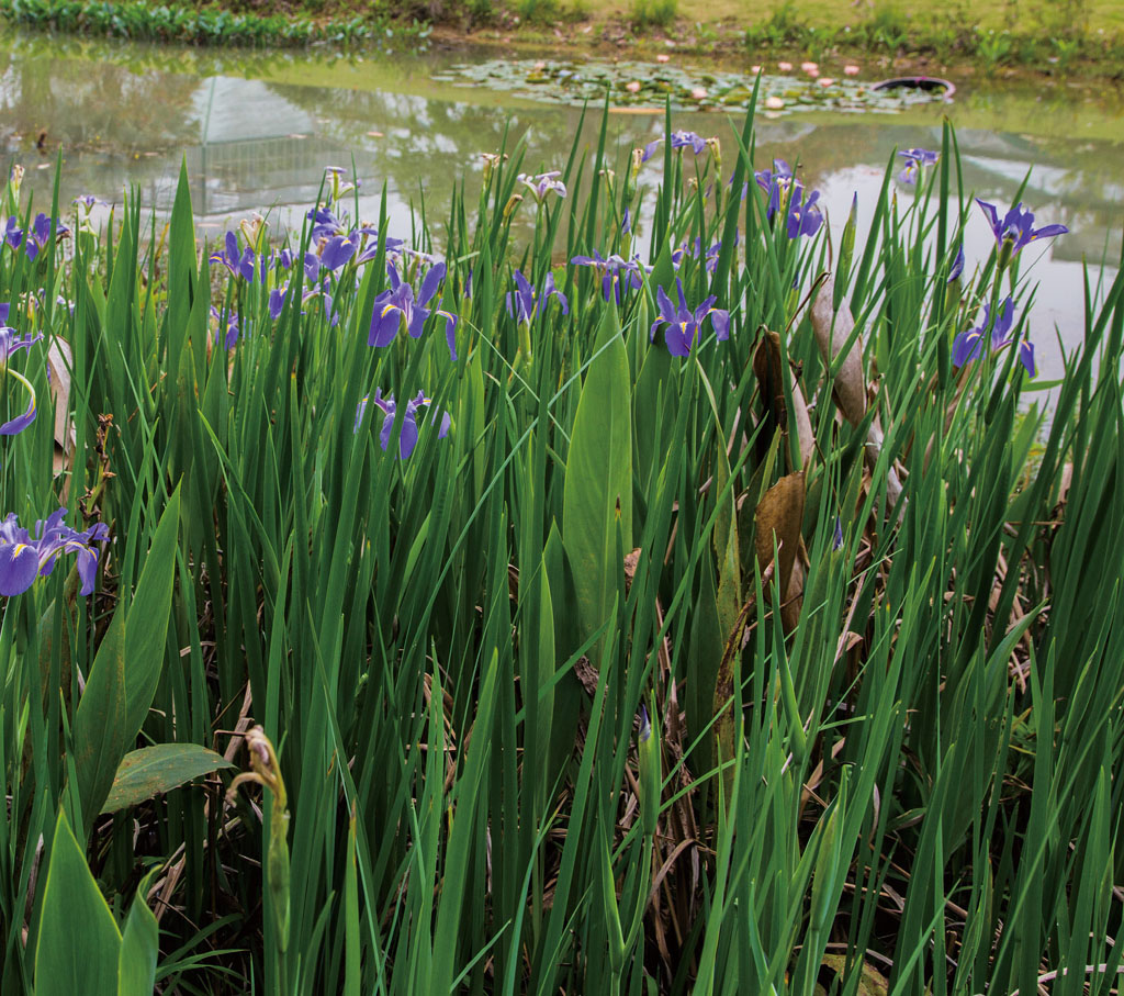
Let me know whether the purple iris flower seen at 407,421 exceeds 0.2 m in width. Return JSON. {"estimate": false}
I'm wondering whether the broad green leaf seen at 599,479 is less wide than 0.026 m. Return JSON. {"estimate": false}
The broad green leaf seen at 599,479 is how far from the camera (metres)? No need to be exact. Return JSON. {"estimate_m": 1.6}
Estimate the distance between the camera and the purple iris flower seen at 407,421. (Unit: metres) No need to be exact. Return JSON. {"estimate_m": 1.6}
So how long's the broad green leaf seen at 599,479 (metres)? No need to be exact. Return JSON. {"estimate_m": 0.3}
